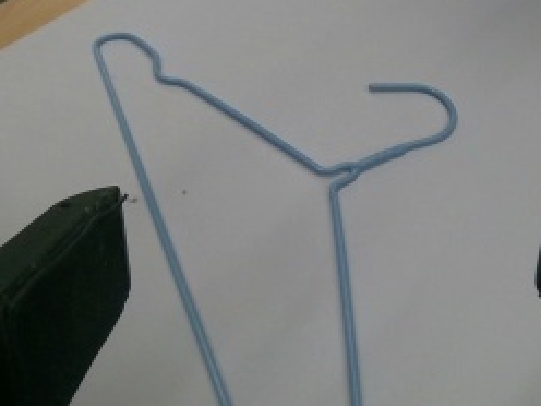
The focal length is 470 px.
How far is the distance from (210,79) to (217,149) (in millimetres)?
64

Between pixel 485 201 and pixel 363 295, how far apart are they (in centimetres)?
9.0

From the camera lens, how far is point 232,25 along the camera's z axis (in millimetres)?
360

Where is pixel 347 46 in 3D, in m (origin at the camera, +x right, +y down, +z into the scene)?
(0.056, -0.114, 0.337)

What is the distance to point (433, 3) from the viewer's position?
35.5cm

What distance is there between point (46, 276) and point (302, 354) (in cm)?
17.7

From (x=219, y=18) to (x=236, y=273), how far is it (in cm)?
21.7

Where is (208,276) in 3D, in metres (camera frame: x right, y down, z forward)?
(-0.032, 0.038, 0.251)

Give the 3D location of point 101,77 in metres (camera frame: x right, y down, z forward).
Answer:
(-0.122, -0.091, 0.340)

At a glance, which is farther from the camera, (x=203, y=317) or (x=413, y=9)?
(x=413, y=9)

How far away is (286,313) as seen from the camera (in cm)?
23.7

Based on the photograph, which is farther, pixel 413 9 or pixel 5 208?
pixel 413 9

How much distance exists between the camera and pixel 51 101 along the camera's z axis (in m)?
0.331

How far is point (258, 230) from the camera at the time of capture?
264 mm

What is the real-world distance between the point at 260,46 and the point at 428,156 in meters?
0.148

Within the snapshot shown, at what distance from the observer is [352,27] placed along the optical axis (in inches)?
13.67

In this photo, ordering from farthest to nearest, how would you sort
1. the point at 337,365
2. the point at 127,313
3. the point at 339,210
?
the point at 339,210, the point at 127,313, the point at 337,365

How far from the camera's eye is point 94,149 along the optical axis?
304 millimetres

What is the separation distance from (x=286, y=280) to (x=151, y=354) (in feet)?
0.246

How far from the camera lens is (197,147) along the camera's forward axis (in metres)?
0.298

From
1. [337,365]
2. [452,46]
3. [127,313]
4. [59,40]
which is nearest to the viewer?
[337,365]

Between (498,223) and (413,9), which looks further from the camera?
(413,9)

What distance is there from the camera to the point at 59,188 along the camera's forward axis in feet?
0.950
